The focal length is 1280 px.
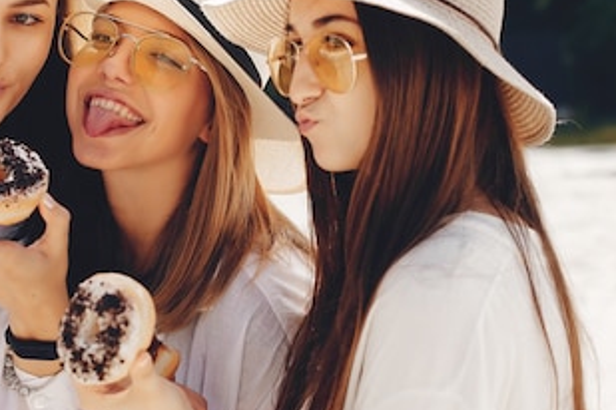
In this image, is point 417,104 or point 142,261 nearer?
point 417,104

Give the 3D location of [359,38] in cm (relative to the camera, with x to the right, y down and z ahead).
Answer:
(10, -31, 240)

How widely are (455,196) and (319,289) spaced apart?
1.16 ft

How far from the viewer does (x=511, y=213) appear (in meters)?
2.38

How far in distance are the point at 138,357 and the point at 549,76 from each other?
37.9 metres

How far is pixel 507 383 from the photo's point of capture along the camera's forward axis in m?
2.18

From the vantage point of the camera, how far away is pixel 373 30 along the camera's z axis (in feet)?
7.82

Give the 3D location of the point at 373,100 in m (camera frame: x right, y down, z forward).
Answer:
(0.12, -0.19, 2.37)

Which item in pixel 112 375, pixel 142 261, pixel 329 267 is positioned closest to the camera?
pixel 112 375

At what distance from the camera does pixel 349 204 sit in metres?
2.44

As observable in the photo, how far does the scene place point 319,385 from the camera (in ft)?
7.62

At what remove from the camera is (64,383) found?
227 cm

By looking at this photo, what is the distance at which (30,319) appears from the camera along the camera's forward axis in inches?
88.5

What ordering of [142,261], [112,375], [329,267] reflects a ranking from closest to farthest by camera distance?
[112,375]
[329,267]
[142,261]

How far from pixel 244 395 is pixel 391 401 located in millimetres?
683

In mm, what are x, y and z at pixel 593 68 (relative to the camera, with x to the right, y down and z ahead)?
(8563, -4117, 39452)

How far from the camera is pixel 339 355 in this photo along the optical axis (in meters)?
2.29

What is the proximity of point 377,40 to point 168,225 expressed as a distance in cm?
87

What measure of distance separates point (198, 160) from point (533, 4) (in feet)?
124

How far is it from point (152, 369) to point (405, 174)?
580 millimetres

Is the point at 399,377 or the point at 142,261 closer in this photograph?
the point at 399,377

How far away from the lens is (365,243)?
7.75 feet
